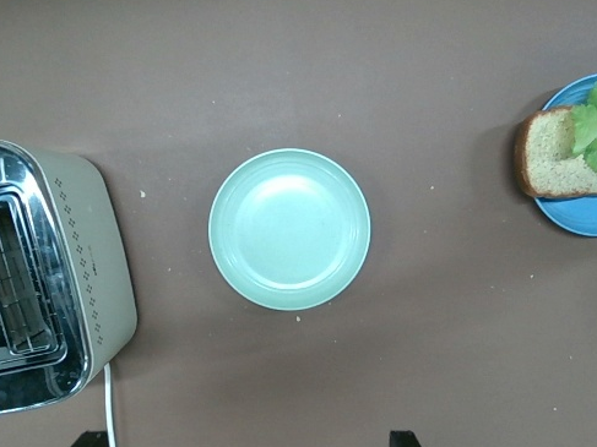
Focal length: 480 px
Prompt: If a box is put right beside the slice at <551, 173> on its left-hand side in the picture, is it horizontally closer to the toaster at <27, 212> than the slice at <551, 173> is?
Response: Yes

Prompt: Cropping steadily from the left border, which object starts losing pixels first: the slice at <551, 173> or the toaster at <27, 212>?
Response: The toaster

